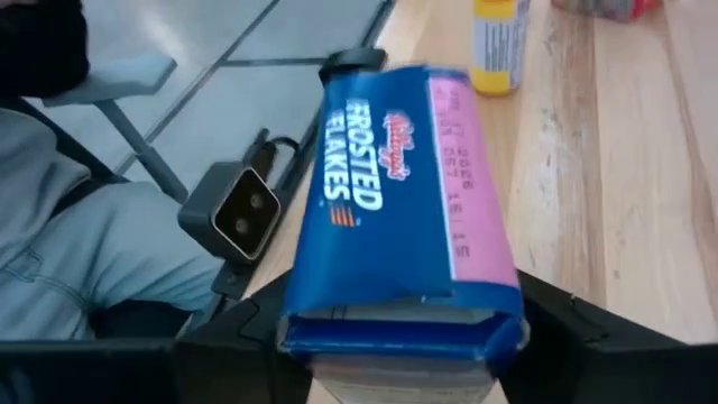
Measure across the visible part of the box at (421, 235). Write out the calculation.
True size ≈ 3.7 cm
Endpoints: (301, 235), (505, 235)
Size in the image = 505 − 301 = 204 px
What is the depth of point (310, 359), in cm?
6.4
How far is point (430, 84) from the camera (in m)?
0.08
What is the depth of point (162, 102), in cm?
211.3
